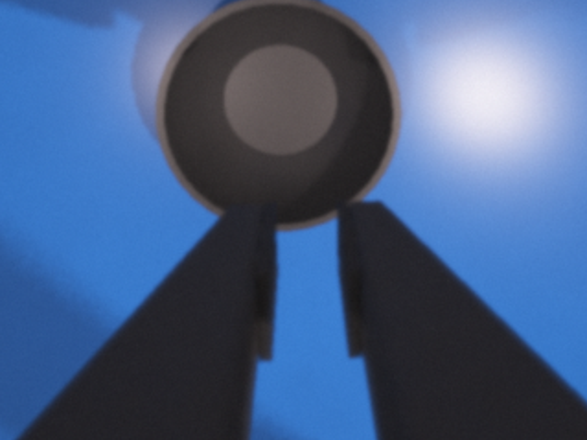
What's the camera depth reading for the bowl at (278, 109)? Answer: Depth: 22.9 centimeters.
Is distance camera to the point at (400, 155) smaller than 30 centimeters? Write 1 for yes and 0 for no. Answer: 1
how far is it the bowl at (278, 109) to the point at (70, 207) Answer: 10.1 centimeters or so.
How far from the camera would you say the point at (475, 186) is? Answer: I'd say 25.0 centimeters.
What's the z-distance of the point at (411, 67) from the camera? Answer: The depth is 22.6 centimeters.
Not the pixel distance, the real one: how far is the point at (475, 186) from the point at (400, 155)? Answer: Just about 3.8 centimeters.
Report the depth value at the point at (70, 207). Answer: Close to 25.2 centimeters.
Checking: how far is the point at (339, 115) from my camera right now? Answer: Estimated at 22.9 centimeters.
